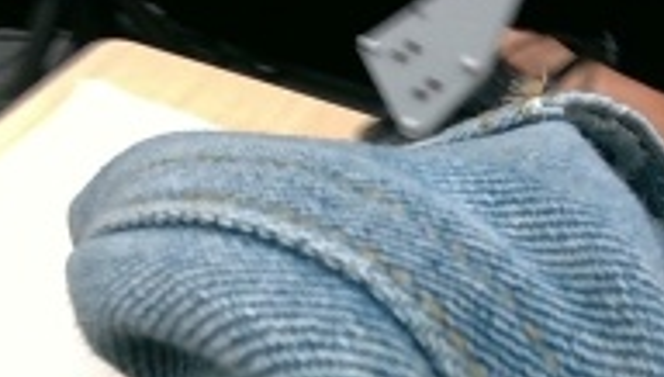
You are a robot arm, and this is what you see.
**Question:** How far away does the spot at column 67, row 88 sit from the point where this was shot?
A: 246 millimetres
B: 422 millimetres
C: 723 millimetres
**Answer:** C

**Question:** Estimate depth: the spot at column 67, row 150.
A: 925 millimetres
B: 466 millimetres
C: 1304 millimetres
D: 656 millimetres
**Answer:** D

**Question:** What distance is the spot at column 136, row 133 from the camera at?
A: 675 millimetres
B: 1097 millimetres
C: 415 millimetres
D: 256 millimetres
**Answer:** A

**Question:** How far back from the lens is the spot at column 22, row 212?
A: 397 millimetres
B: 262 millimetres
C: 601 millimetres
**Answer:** C

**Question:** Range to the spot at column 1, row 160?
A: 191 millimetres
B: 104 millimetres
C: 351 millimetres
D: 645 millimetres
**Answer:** D

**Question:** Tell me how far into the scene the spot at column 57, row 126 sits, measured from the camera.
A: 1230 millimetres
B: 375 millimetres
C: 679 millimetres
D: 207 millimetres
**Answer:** C

